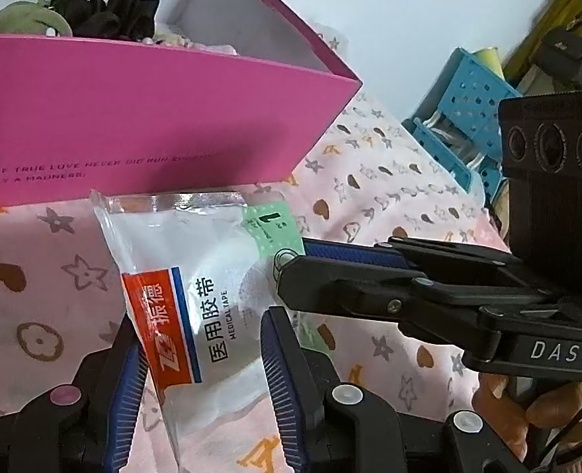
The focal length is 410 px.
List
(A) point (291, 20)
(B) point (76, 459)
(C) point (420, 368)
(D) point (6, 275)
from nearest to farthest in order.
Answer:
(B) point (76, 459)
(D) point (6, 275)
(C) point (420, 368)
(A) point (291, 20)

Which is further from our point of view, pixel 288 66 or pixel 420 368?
pixel 420 368

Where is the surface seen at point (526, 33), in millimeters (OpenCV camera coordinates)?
(756, -584, 984)

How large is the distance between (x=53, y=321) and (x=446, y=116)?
95.9 centimetres

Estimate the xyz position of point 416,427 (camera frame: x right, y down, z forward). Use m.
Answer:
(0.029, 0.041, 0.079)

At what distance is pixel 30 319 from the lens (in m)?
0.15

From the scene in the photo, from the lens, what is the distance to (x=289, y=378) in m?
0.09

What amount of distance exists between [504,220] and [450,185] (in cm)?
74.4

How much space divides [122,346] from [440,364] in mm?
262

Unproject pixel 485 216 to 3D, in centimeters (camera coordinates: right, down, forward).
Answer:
(27.4, -2.3, 52.5)

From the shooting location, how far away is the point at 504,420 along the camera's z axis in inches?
6.82

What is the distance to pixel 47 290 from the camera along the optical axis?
16.7 centimetres

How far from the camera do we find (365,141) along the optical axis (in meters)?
0.44

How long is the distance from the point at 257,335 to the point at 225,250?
0.03m

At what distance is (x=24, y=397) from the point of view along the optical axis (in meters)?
0.13

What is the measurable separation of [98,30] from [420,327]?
0.927ft

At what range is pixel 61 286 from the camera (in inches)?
6.80

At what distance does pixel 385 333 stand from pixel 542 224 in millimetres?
141

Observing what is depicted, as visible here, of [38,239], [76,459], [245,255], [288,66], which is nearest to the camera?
[76,459]

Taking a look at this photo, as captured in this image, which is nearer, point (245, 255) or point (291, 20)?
point (245, 255)

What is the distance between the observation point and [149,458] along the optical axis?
147 millimetres

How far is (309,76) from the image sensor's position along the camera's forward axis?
0.23 m
